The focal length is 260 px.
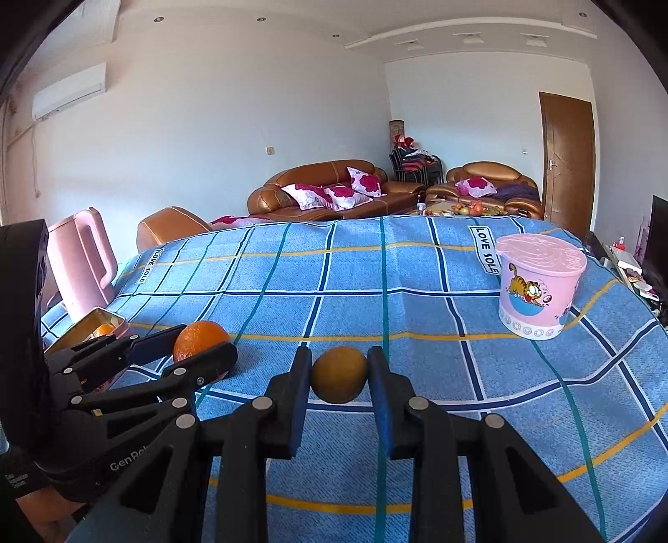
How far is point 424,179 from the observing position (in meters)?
3.359

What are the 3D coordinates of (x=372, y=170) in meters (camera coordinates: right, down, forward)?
(0.481, -1.600, 3.227)

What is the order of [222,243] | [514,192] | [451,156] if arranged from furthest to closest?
[451,156] > [514,192] > [222,243]

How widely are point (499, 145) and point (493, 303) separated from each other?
3.975 metres

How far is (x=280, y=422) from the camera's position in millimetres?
70

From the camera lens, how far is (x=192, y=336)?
0.149 meters

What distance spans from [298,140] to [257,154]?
1.939 ft

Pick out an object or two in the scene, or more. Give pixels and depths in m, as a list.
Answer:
- smaller brownish round fruit [339,374]: 0.107 m

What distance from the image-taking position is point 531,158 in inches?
100.35

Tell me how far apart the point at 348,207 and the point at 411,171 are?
1724 mm

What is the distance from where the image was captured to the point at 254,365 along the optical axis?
22.6 centimetres

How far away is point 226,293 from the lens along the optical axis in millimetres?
337

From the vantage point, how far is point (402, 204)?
2807 millimetres

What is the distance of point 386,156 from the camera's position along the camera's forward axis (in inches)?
151.53

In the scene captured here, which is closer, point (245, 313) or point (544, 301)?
point (544, 301)

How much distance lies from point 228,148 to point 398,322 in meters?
2.645

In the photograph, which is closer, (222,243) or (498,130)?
(222,243)

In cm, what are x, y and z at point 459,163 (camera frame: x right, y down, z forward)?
(191.8, -195.2, 334.6)
